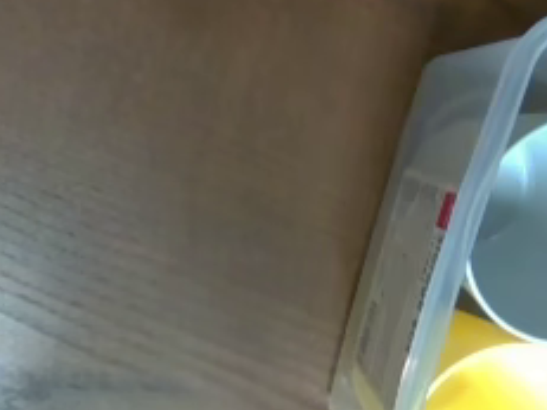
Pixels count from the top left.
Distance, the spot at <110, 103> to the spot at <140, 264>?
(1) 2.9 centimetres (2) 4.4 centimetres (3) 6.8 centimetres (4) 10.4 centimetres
(3) 6.8 centimetres
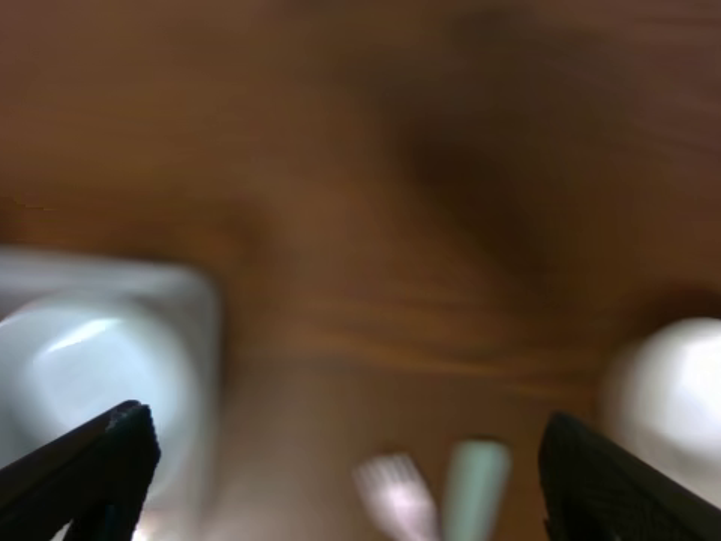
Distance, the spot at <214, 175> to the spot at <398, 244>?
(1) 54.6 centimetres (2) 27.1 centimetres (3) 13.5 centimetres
(3) 13.5 centimetres
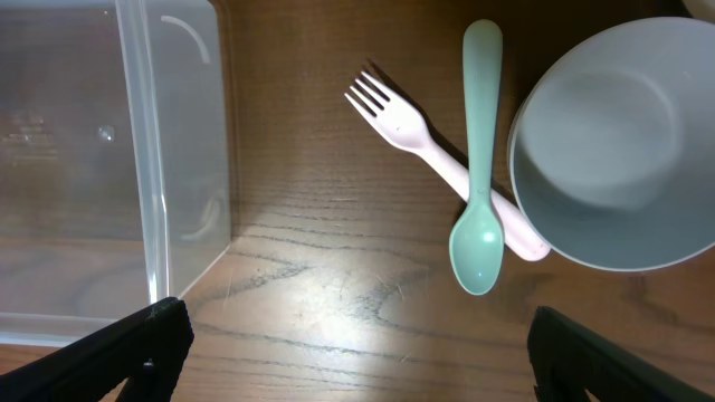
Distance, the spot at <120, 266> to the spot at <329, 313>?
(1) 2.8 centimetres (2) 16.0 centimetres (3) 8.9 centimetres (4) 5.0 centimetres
(2) 16.0 centimetres
